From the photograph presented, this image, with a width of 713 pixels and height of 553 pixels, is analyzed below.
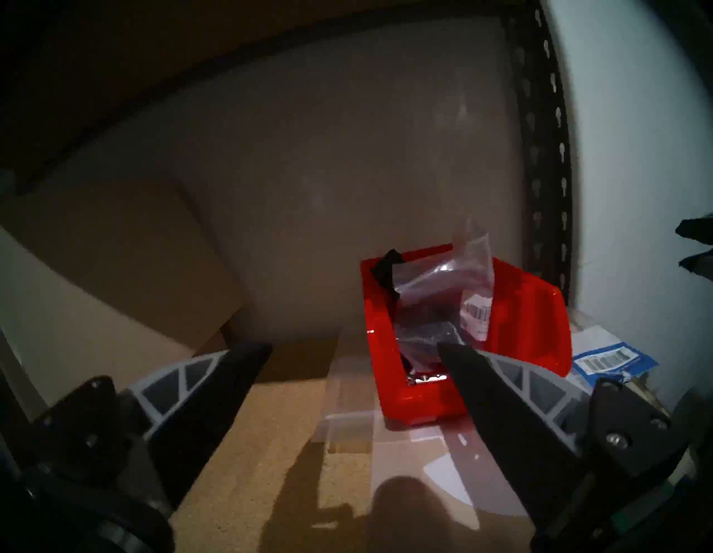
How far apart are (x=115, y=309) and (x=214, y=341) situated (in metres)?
0.18

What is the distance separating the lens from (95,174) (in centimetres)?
33.2

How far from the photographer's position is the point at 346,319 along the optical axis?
38.4 cm

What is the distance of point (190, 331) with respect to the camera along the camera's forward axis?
0.773 ft

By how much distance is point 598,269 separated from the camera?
0.34m

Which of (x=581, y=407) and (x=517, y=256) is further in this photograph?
(x=517, y=256)

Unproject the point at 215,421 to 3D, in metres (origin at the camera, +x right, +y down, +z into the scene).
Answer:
(-0.042, 0.044, 0.075)

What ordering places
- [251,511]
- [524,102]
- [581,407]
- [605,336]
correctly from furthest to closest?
[524,102] > [605,336] > [251,511] > [581,407]

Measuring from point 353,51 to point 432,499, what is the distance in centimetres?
38.3

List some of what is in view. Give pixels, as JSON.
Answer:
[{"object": "black block", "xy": [384, 269]}]

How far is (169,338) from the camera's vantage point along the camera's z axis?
0.21 m

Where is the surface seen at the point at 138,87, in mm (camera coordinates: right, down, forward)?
(-254, -219, 252)

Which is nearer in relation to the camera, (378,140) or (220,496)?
(220,496)

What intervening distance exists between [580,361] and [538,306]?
0.07m

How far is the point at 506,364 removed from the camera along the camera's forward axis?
0.08m

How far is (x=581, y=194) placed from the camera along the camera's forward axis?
0.31m

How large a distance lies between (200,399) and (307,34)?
1.119 ft

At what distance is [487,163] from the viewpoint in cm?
30.0
